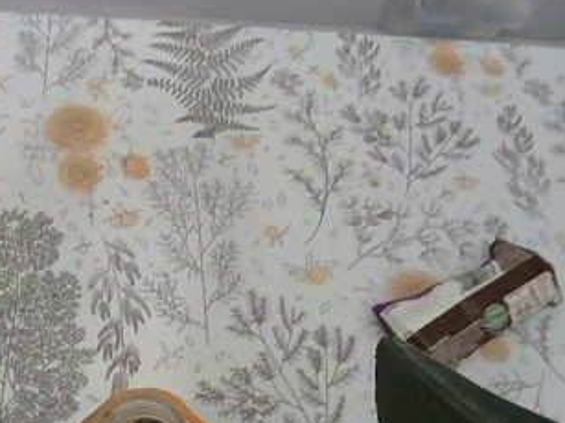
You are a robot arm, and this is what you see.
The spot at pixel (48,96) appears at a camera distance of 53.1 cm.
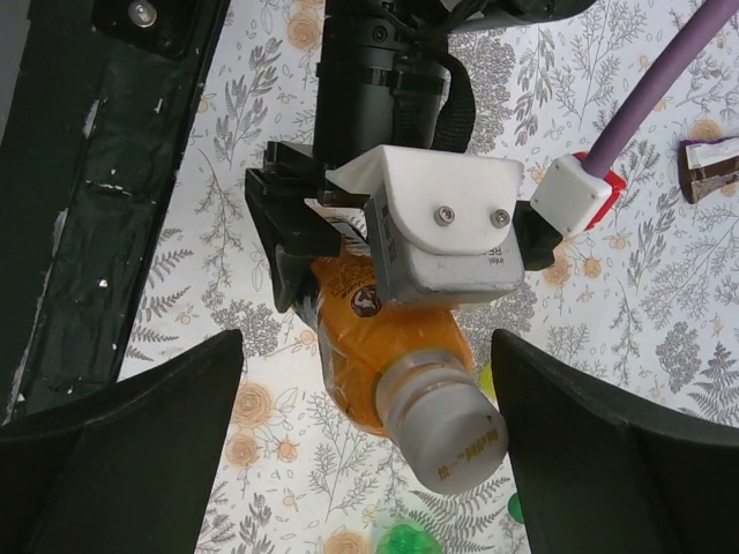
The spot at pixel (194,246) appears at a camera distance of 37.2 cm.
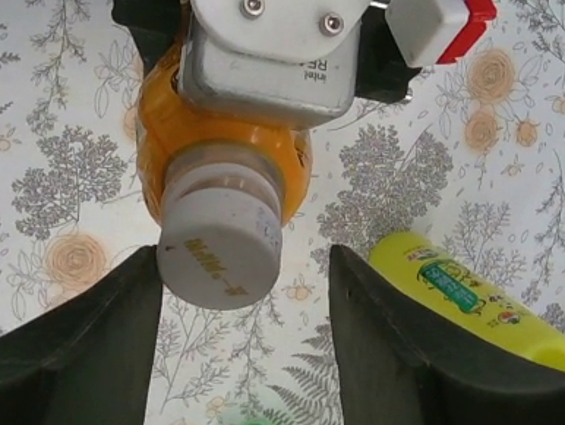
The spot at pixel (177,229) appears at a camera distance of 13.1 cm.
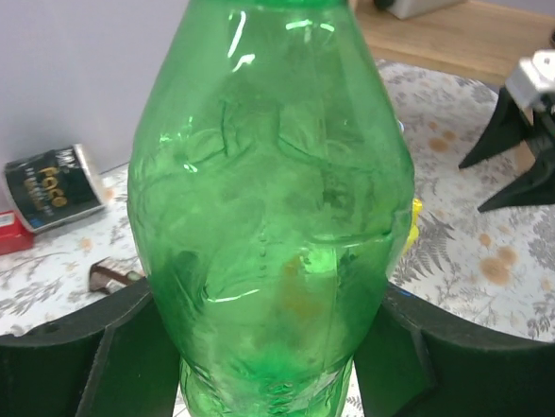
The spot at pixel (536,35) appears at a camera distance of 56.4 cm.
